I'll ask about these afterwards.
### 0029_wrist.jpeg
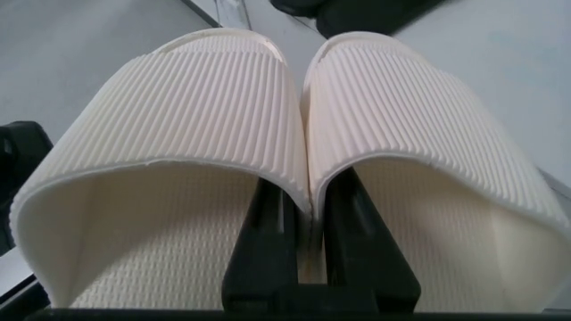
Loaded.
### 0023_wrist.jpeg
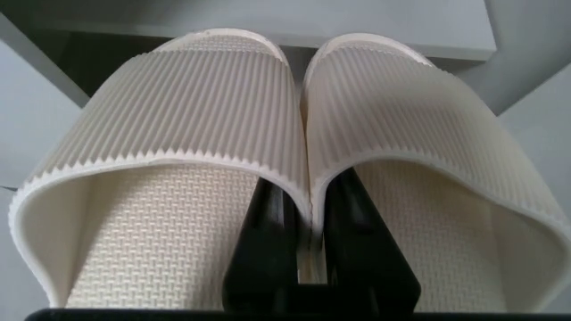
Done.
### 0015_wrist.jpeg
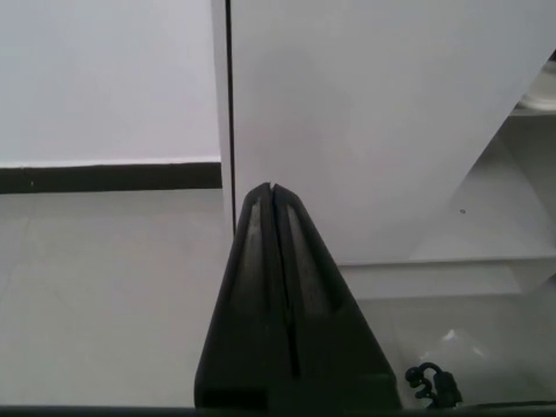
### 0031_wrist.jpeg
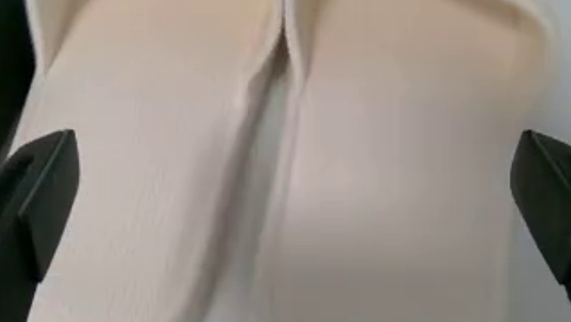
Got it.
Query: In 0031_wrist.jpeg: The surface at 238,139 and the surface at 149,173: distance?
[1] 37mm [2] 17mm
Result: [1] 37mm
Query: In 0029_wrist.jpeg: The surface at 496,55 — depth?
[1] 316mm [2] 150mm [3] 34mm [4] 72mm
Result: [1] 316mm
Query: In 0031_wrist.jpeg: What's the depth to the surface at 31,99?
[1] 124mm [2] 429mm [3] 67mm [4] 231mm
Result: [4] 231mm
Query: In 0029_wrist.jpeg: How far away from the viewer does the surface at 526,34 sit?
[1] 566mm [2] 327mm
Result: [2] 327mm
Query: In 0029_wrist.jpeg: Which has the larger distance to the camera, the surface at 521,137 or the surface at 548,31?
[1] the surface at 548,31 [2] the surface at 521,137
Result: [1] the surface at 548,31
